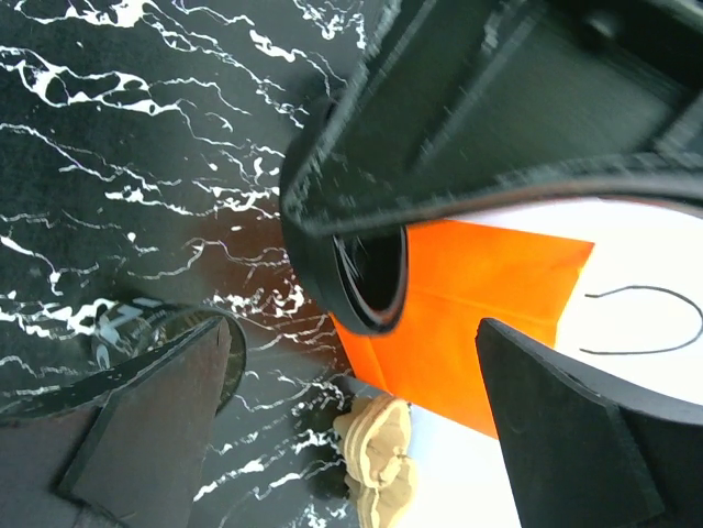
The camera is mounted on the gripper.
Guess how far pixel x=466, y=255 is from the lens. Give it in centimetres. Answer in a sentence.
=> From the viewpoint of this photo, pixel x=466, y=255 is 41.0 cm away.
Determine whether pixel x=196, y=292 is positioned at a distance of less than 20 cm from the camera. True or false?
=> False
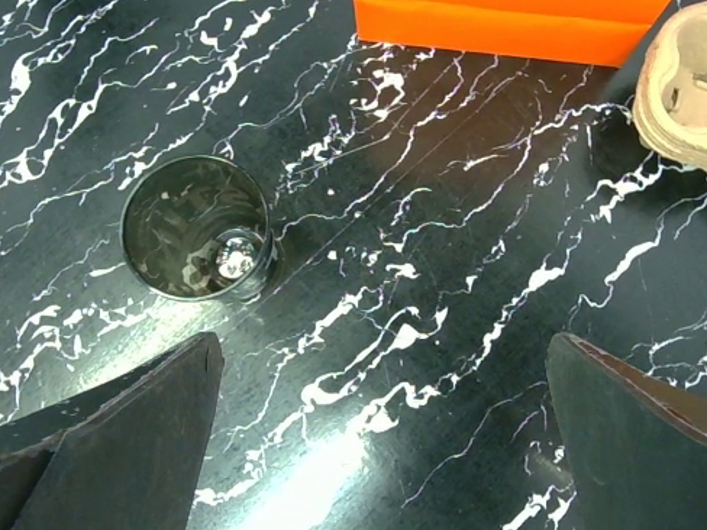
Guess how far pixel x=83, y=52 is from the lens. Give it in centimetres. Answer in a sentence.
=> From the viewpoint of this photo, pixel x=83, y=52 is 46.9 cm away.
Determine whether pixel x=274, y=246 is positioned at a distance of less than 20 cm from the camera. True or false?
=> False
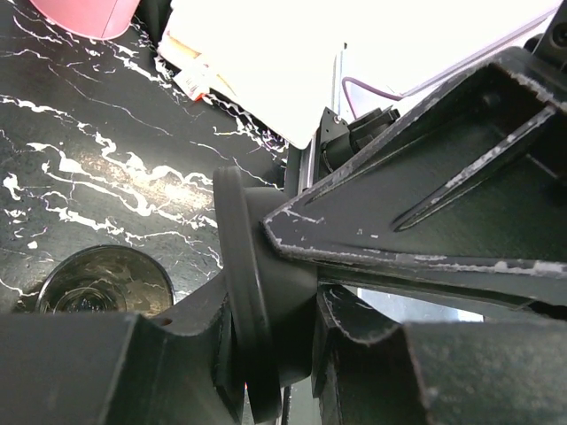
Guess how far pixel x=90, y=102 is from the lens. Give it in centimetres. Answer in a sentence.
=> From the viewpoint of this photo, pixel x=90, y=102 is 35.1 cm away.
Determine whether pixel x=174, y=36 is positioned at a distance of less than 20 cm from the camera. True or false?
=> False
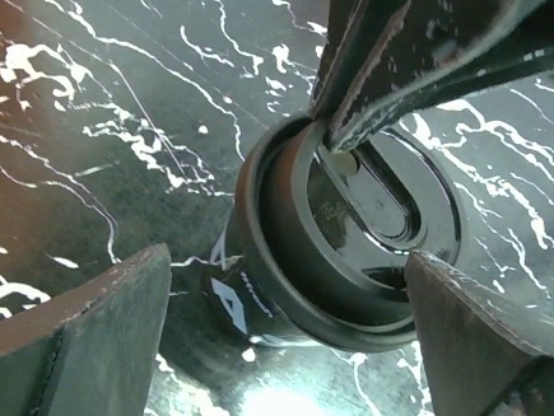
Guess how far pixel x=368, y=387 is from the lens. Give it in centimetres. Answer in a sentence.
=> From the viewpoint of this photo, pixel x=368, y=387 is 25.1 cm away.
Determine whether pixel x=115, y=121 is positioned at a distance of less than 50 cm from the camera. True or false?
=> True
